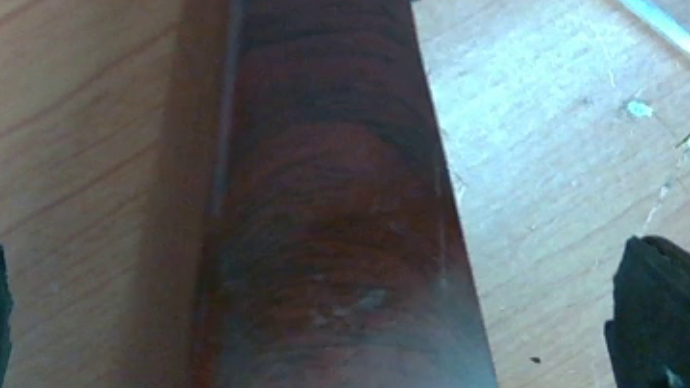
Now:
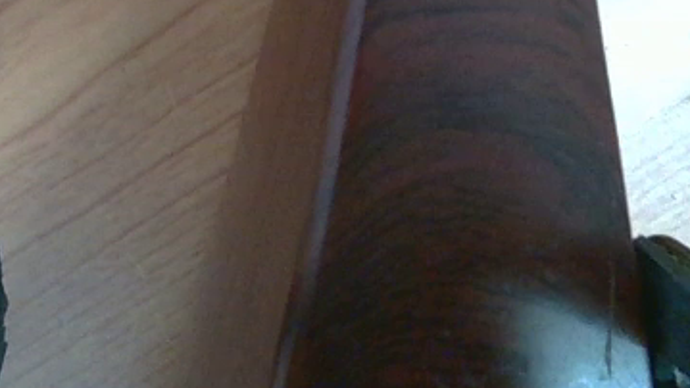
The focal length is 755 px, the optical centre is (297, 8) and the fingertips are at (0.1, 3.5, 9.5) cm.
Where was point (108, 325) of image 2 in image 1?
[95, 292]
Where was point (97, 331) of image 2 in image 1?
[84, 298]
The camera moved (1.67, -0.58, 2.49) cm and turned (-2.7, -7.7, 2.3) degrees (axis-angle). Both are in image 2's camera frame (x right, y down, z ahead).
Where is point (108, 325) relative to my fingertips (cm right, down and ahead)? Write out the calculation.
Same point in image 1: (95, 292)
Lens distortion: small
With the camera's turn undone = (95, 292) rotated by (2.7, 7.7, -2.3) degrees = (213, 251)
Parallax in x = 213 - 108 = 105 px
Pixels from centre = 213 - 297 = -84 px
Depth = (focal length * move right - pixels from centre * move ahead) / parallax = (755 * 1.67 - (-84) * 2.49) / 105 = (1260.85 - (-209.16)) / 105 = 1470.01 / 105 = 14.0 cm
Right of the camera = (x - centre x) * depth / focal length = (108 - 297) * 14.0 / 755 = -3.5 cm
Down from the camera = (y - centre y) * depth / focal length = (325 - 8) * 14.0 / 755 = 5.9 cm
From the fingertips = (right, down, depth) - fingertips = (-3.5, 5.9, 14.0) - (0.1, 3.5, 9.5) = (-3.6, 2.4, 4.5) cm
If I closed now, would that point be between the fingertips? no
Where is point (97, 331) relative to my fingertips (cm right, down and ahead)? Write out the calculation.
Same point in image 1: (84, 298)
Lens distortion: small
With the camera's turn undone = (84, 298) rotated by (2.7, 7.7, -2.3) degrees = (203, 257)
Parallax in x = 203 - 97 = 106 px
Pixels from centre = 203 - 297 = -94 px
Depth = (focal length * move right - pixels from centre * move ahead) / parallax = (755 * 1.67 - (-94) * 2.49) / 106 = (1260.85 - (-234.06)) / 106 = 1494.91 / 106 = 14.1 cm
Right of the camera = (x - centre x) * depth / focal length = (97 - 297) * 14.1 / 755 = -3.7 cm
Down from the camera = (y - centre y) * depth / focal length = (331 - 8) * 14.1 / 755 = 6.0 cm
From the fingertips = (right, down, depth) - fingertips = (-3.7, 6.0, 14.1) - (0.1, 3.5, 9.5) = (-3.8, 2.5, 4.6) cm
If I closed now, would that point be between the fingertips? no
